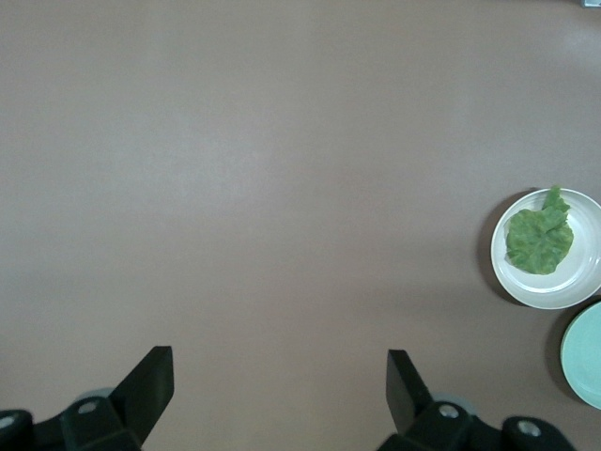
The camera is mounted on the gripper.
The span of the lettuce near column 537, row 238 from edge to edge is 11.0 centimeters.
